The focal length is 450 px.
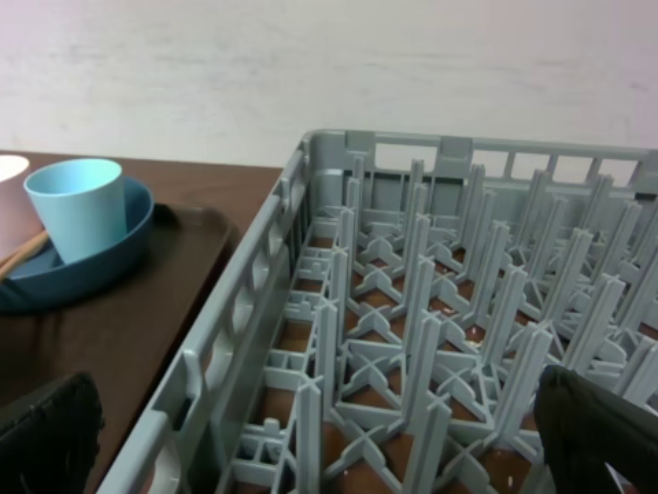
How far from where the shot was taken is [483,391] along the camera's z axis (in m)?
0.28

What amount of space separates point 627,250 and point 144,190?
1.520ft

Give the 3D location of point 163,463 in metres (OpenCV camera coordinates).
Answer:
(-0.066, 0.086, 0.174)

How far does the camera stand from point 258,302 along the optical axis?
0.922 feet

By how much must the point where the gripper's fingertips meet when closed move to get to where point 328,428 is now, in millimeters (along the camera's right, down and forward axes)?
(4, 74, 171)

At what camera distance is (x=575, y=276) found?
0.33m

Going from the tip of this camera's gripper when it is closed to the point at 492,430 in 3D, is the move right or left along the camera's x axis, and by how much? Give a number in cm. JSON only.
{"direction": "right", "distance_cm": 9.9}

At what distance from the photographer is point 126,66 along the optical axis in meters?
0.57

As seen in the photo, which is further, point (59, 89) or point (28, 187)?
point (59, 89)

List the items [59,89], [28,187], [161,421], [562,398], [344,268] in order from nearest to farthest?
[562,398] → [161,421] → [344,268] → [28,187] → [59,89]

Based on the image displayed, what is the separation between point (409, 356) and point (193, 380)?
163 mm

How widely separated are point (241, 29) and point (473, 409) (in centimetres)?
49.1

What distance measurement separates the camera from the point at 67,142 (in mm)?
640

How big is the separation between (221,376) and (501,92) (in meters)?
0.48

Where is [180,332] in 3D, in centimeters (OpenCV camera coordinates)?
(-11.5, 6.6, 33.8)

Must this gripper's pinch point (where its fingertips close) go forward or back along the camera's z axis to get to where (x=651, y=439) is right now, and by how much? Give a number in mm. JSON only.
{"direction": "back", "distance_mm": 28}

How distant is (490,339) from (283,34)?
42.8 cm

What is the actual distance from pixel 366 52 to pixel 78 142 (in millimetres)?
435

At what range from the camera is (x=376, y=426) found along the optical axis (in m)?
0.26

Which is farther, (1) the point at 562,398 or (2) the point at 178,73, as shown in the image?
(2) the point at 178,73

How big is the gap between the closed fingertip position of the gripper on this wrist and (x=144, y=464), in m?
0.09

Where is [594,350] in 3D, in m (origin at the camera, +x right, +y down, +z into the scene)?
(0.169, 0.066, 0.290)

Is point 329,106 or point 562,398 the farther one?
point 329,106

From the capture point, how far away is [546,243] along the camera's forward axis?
38.3 centimetres

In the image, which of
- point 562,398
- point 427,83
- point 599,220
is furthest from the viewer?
point 427,83

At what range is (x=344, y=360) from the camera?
0.984ft

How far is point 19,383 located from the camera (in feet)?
0.95
